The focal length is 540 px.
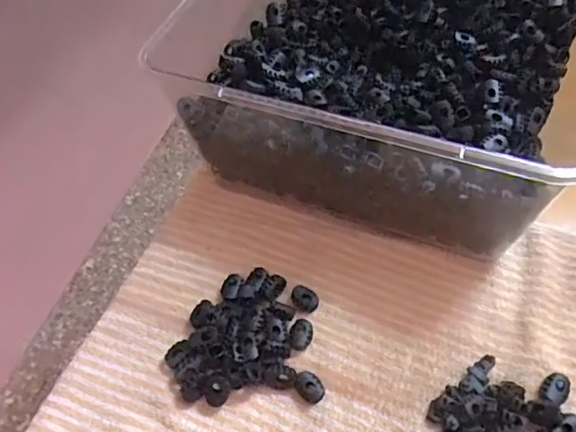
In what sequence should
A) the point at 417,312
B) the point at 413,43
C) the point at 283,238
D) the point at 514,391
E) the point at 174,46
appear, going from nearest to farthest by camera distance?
1. the point at 514,391
2. the point at 417,312
3. the point at 283,238
4. the point at 413,43
5. the point at 174,46

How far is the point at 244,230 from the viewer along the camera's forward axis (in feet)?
1.51

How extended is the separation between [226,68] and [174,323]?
0.21m

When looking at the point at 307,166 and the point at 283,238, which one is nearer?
the point at 307,166

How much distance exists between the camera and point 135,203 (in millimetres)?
1132

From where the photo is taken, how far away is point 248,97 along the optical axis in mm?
343

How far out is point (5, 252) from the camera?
1.29m

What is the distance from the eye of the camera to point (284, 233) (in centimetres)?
45.1

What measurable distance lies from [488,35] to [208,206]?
28.5cm

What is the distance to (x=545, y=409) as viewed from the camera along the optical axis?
1.135 feet

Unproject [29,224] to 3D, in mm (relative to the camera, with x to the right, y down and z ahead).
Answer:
(-636, 21, 1318)

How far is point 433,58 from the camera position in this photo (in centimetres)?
46.4

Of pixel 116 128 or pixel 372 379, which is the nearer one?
pixel 372 379

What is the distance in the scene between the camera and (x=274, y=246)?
0.44 metres

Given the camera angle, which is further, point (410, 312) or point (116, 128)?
point (116, 128)

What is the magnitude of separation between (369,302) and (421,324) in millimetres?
41

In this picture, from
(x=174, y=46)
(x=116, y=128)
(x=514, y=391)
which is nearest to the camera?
(x=514, y=391)

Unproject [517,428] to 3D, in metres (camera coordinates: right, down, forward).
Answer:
(0.146, 0.136, 0.342)

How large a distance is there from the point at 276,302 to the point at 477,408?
0.16m

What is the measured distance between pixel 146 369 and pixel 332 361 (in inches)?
5.36

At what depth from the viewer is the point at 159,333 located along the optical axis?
406 mm

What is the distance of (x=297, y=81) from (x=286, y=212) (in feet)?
0.36

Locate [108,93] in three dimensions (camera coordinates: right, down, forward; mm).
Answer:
(-544, -371, 1621)
